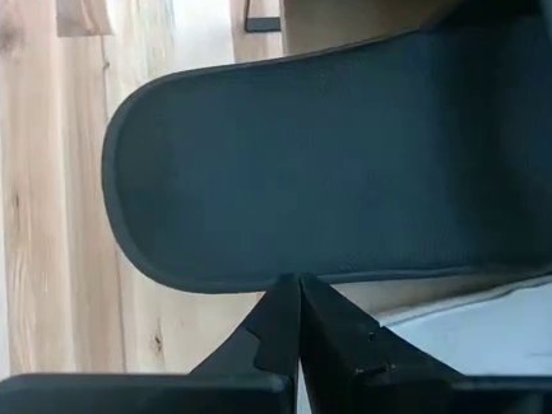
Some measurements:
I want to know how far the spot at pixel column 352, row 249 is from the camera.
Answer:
About 13.5 centimetres
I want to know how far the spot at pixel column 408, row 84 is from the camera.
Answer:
About 14.5 centimetres
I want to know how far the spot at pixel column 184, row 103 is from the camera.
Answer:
About 13.3 centimetres
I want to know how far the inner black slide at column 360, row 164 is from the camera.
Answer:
About 14.0 centimetres
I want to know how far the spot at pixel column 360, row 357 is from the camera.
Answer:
About 6.3 centimetres
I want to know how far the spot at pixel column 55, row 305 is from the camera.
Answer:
About 28.1 centimetres
